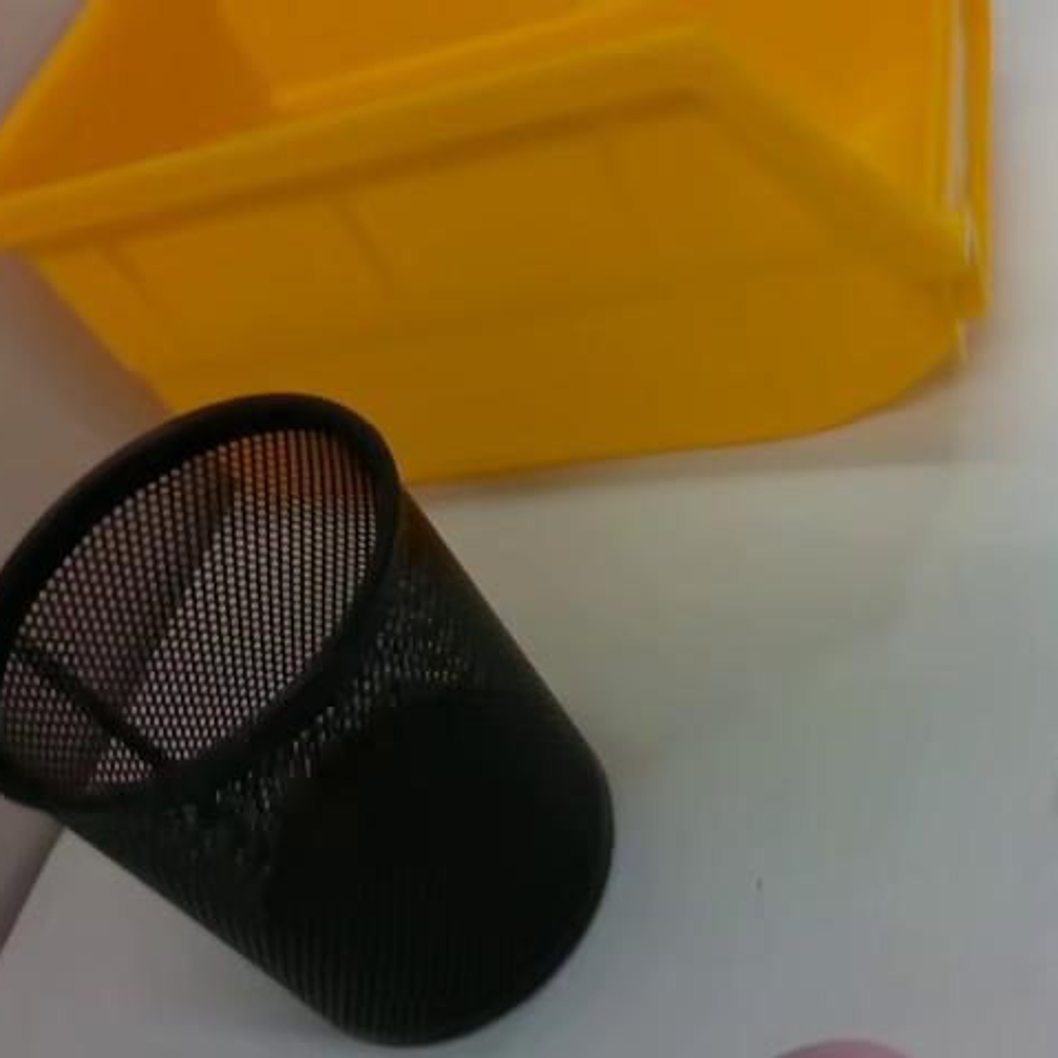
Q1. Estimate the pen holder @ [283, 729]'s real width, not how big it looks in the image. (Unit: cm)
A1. 7.7 centimeters

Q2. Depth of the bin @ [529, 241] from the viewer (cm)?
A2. 28.7 centimeters

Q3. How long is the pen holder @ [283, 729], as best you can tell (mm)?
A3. 130 millimeters

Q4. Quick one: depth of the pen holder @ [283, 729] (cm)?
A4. 19.8 centimeters

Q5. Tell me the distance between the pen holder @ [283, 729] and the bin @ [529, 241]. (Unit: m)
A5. 0.132 meters

